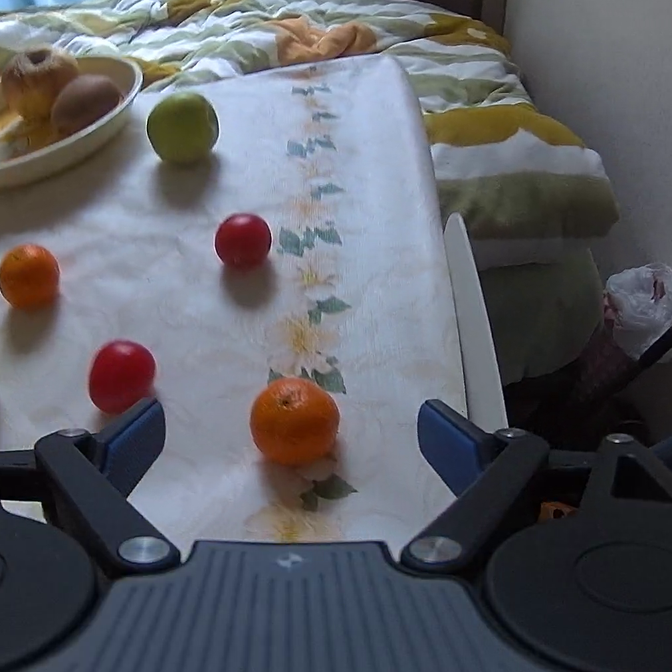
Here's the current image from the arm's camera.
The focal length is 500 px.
The real-world width of the small orange is close to three centimetres.
